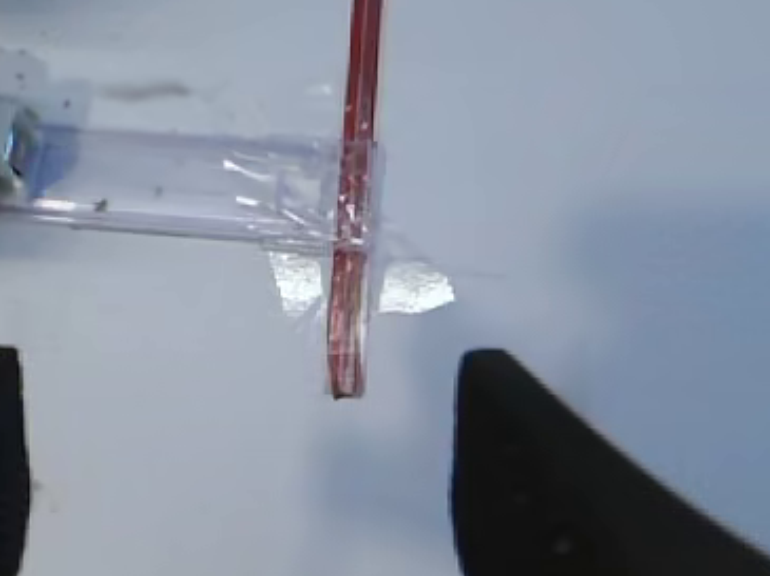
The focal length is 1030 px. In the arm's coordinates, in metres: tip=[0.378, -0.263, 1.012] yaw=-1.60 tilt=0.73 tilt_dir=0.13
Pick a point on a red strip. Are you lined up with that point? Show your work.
Red strip: at (347, 328)
Spot straight below the gripper: (325, 480)
Gap right in the image: about 0.008 m
Gap up in the image: about 0.047 m
Image right, in the arm's axes = (cos(yaw), sin(yaw)) = (cos(-1.60), sin(-1.60)) = (-0.029, -1.000)
Image up, in the arm's axes = (-sin(yaw), cos(yaw)) = (1.000, -0.029)
Move = gap right * image right + gap up * image up = 0.008 * (-0.029, -1.000) + 0.047 * (1.000, -0.029) = (0.047, -0.009) m
Goal = tip + move = (0.378, -0.263) + (0.047, -0.009) = (0.425, -0.272) m
Length of the move = sqrt(0.047^2 + (-0.009)^2) = 0.048 m
Lined up (within 0.02 m)? 0.048 >= 0.02, so no
